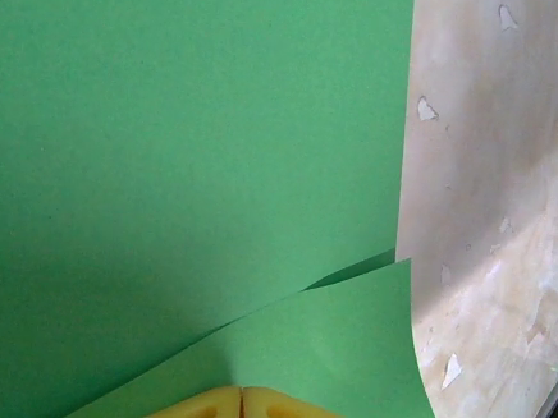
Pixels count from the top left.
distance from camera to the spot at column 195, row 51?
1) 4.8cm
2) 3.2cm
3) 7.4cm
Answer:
3
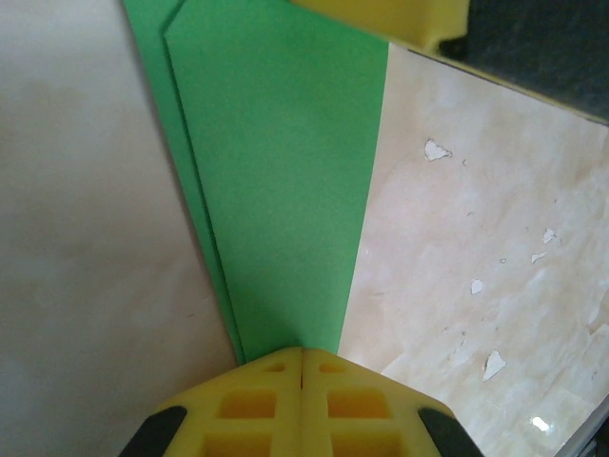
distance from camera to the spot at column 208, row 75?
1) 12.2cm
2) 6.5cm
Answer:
2
